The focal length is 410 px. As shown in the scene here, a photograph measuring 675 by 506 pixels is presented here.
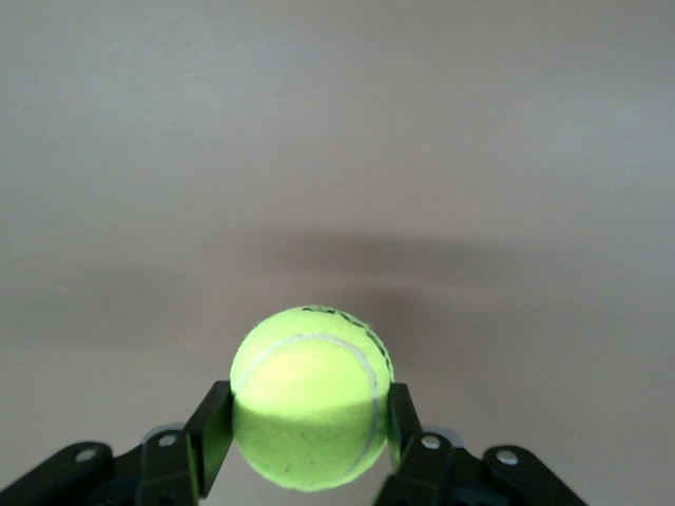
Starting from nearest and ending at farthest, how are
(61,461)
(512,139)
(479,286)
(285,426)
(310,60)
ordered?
(61,461)
(285,426)
(310,60)
(512,139)
(479,286)

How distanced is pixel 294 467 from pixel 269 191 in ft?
0.592

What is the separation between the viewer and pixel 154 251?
0.278 m

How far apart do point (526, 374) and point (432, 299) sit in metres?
0.102

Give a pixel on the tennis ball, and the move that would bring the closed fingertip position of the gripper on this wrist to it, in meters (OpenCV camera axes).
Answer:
(311, 412), offset (0.001, -0.006, -0.025)

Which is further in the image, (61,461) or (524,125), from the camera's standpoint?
(524,125)

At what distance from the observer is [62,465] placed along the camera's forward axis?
0.102m

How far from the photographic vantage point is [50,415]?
0.982 ft

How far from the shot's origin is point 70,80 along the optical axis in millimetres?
251

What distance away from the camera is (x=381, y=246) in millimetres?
288

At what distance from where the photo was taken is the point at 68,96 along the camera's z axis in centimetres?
25.3

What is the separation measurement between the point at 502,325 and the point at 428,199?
0.372 ft

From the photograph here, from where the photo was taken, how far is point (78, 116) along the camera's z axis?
0.842 feet

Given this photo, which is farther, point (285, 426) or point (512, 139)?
point (512, 139)

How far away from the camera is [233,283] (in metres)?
0.286

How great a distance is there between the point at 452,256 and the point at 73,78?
27.4cm

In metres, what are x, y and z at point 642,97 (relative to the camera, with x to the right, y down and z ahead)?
(0.210, -0.109, 0.280)

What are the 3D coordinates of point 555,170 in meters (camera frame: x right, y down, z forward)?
(0.152, -0.060, 0.287)
